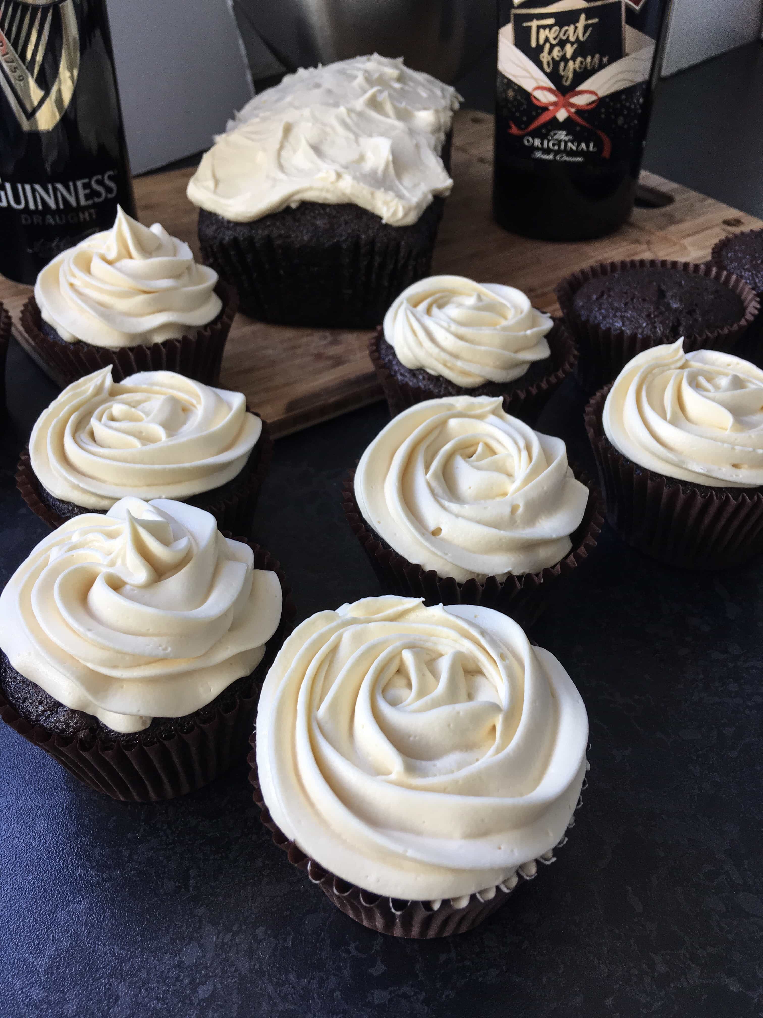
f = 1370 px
### need width of the chocolate cupcake at (418, 761)
Approx. 7 cm

### Compute the norm of the vector from the brown paper cupcake liner at (394, 906) to the chocolate cupcake at (418, 761).
Approx. 3 cm

### what depth is the brown paper cupcake liner at (394, 906) at
Approx. 29 cm

### Estimate the camera's range to the chocolate cupcake at (418, 761).
Approx. 29 cm

